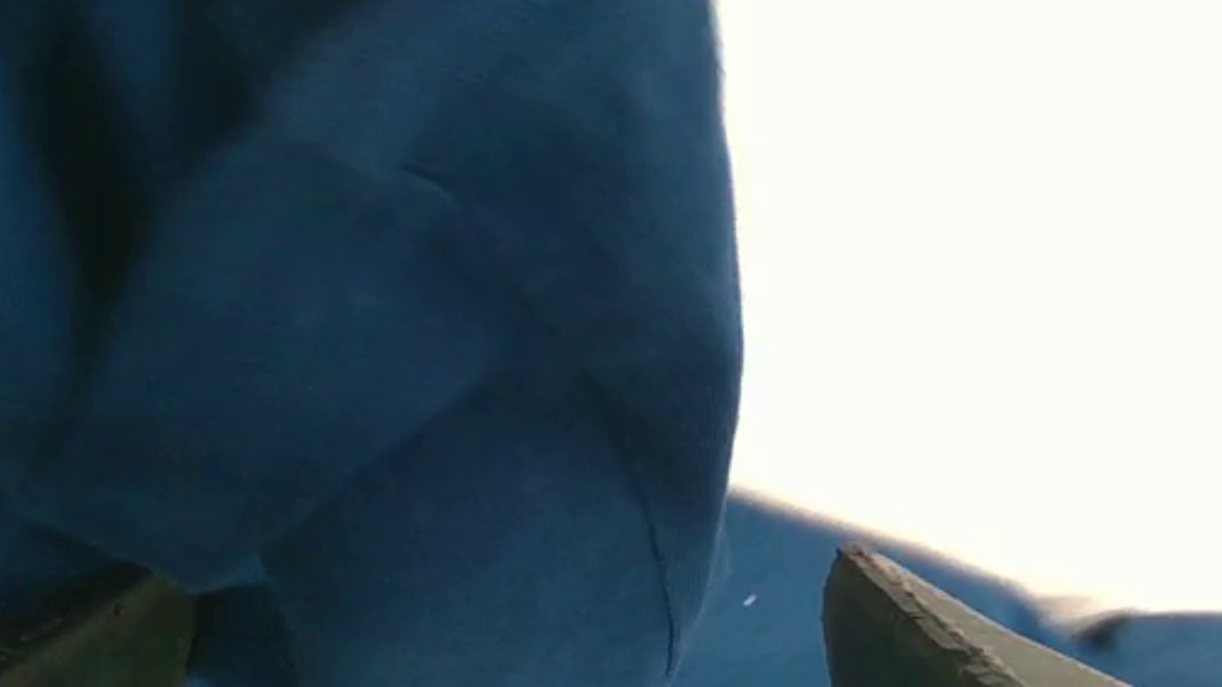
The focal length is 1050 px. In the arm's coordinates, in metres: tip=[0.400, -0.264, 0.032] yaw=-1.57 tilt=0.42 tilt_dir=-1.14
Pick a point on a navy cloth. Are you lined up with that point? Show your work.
Navy cloth: at (125, 180)
Spot straight below the gripper: (511, 556)
Gap right in the picture: about -0.038 m
Gap up in the picture: about 0.062 m
Picture right, in the arm's axes = (cos(yaw), sin(yaw)) = (cos(-1.57), sin(-1.57)) = (0.001, -1.000)
Picture up, in the arm's axes = (-sin(yaw), cos(yaw)) = (1.000, 0.001)
Move = gap right * picture right + gap up * picture up = -0.038 * (0.001, -1.000) + 0.062 * (1.000, 0.001) = (0.062, 0.038) m
New position = tip + move = (0.400, -0.264) + (0.062, 0.038) = (0.462, -0.226) m
Distance to move = sqrt(0.062^2 + 0.038^2) = 0.073 m
Lined up (within 0.02 m)? 0.073 >= 0.02, so no
